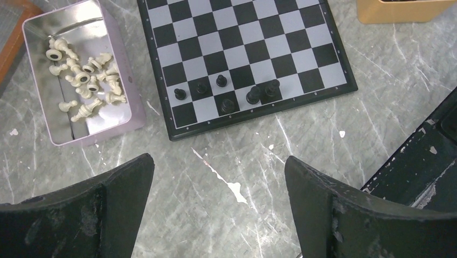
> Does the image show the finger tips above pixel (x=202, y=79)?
No.
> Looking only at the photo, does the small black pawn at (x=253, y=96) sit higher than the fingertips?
Yes.
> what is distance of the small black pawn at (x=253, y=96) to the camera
About 0.311 meters.
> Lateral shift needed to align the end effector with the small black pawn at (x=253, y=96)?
Right 0.038 meters.
